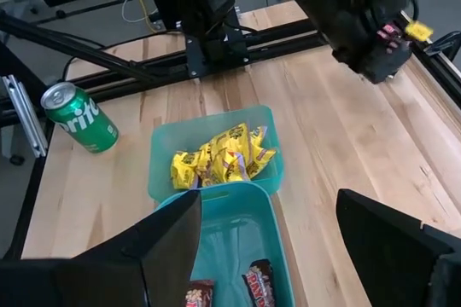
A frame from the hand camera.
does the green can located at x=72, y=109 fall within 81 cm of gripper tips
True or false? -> True
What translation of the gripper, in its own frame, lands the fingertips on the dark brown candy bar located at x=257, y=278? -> 0.2 cm to the right, 20.8 cm down and 16.8 cm forward
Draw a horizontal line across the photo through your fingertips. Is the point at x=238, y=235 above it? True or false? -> False
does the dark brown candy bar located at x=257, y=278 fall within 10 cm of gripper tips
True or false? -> False
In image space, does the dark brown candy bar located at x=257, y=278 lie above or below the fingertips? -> Below
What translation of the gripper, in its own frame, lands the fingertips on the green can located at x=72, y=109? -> 27.6 cm to the left, 2.8 cm down and 31.6 cm forward
